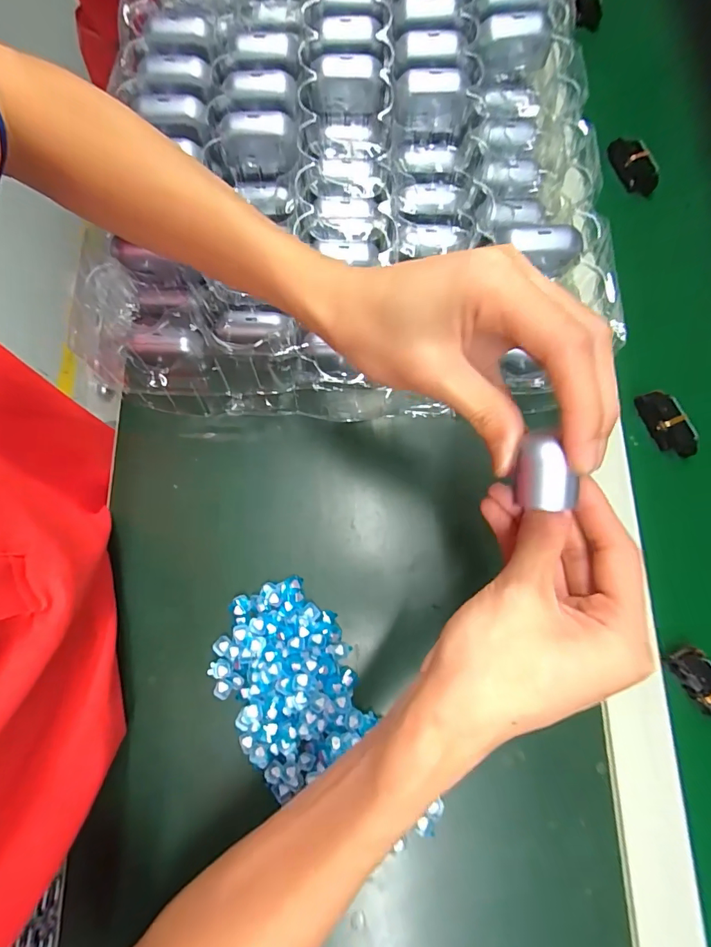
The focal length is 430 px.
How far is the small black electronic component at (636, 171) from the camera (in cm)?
38.3
